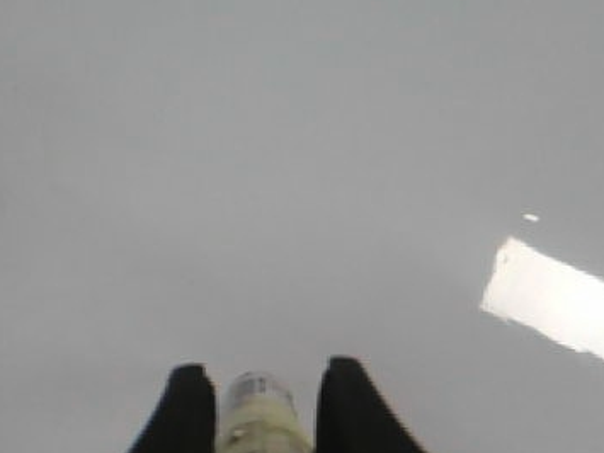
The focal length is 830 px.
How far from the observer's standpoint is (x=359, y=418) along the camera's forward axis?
9.8cm

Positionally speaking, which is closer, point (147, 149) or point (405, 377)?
point (405, 377)

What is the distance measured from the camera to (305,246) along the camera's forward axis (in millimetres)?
241

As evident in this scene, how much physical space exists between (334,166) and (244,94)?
0.040m

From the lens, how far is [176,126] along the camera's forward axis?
26.2 cm

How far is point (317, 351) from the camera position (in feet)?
0.748

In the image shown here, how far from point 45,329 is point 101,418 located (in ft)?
0.105

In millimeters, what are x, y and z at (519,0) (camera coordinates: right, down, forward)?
(69, -71, 265)

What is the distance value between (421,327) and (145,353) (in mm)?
77

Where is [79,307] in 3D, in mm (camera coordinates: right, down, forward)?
(-65, 23, 241)

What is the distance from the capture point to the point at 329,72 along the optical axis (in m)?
0.263

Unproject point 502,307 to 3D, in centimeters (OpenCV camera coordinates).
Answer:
(5.4, 2.1, 22.6)

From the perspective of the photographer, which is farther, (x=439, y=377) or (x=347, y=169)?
(x=347, y=169)

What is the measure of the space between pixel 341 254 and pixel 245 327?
34mm

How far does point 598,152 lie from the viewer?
0.240 metres

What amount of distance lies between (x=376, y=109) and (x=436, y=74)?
0.072ft

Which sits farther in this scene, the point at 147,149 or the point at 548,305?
the point at 147,149

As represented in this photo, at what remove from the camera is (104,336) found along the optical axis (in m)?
0.237

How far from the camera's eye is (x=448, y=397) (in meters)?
0.219

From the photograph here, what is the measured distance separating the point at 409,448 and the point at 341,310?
14.0cm

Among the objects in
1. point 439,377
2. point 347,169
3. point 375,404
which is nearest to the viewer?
point 375,404

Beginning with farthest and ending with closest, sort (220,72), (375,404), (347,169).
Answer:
(220,72), (347,169), (375,404)

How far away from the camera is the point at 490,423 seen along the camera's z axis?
21.5cm
